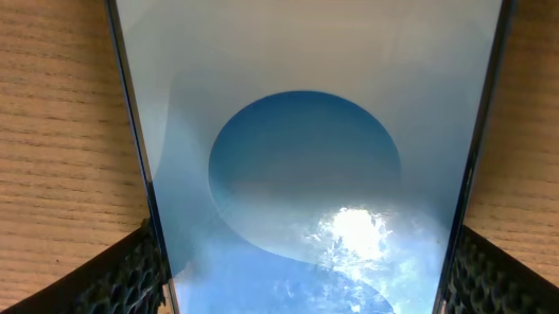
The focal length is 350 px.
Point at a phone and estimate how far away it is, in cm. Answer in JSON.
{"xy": [310, 45], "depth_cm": 6.7}
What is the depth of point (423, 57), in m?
0.068
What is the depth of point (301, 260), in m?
0.088
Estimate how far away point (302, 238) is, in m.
0.085
